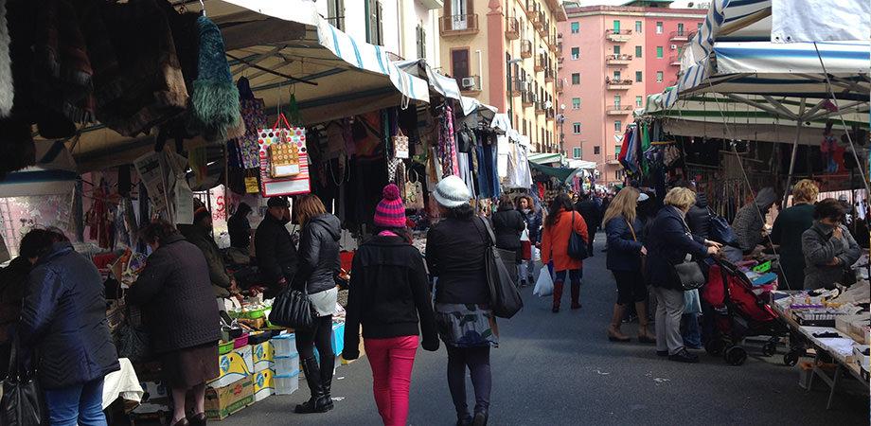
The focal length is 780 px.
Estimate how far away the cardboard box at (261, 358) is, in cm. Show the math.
Edge pixels: (263, 341), (263, 370)
True span ~ 25.4 cm
Span in the image = 370 - 341 = 29 px
Depth = focal length * true span / span in the image = 780 * 25.4 / 29 = 683.2 cm
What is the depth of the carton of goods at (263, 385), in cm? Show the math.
Edge pixels: (263, 369), (264, 399)
True span ~ 26.1 cm
Span in the image = sqrt((264 - 263)**2 + (399 - 369)**2) = 30 px
Depth = focal length * true span / span in the image = 780 * 26.1 / 30 = 678.6 cm
